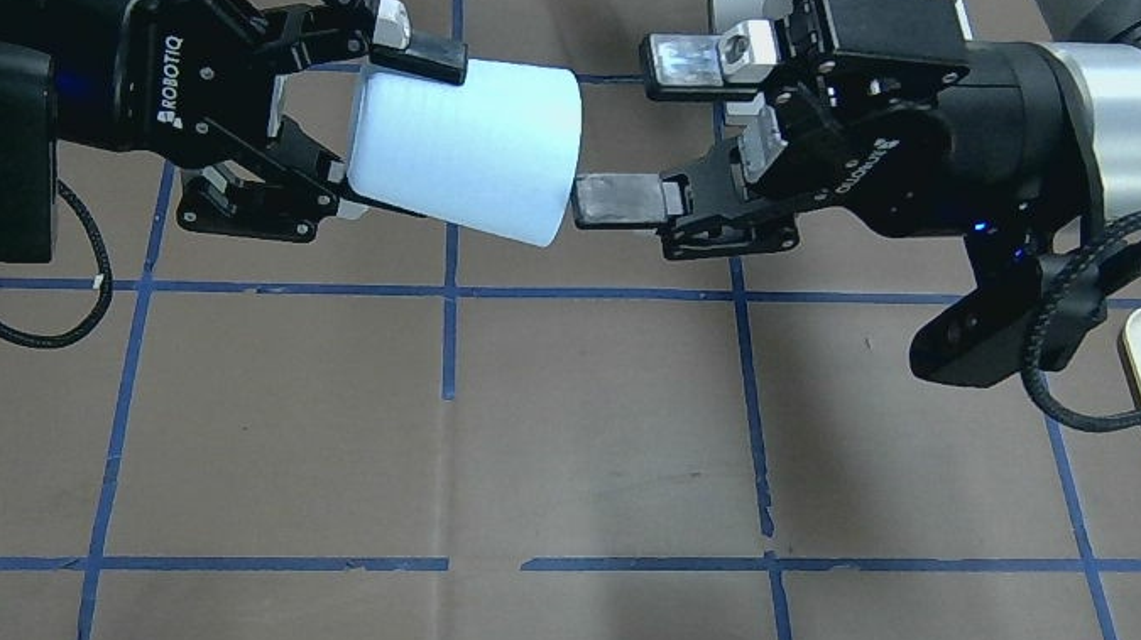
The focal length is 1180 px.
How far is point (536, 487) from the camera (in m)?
0.886
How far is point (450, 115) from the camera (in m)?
0.453
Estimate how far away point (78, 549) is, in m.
0.844
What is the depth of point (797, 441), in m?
0.915
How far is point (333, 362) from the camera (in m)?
0.937
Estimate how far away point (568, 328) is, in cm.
95.3
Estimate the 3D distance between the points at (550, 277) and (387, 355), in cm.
15.2
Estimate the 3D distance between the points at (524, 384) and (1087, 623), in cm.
45.1
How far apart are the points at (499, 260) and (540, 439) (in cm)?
17.2
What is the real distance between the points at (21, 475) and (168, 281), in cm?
19.5
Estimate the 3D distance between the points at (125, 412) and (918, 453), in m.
0.612
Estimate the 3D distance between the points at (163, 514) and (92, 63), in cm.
49.5
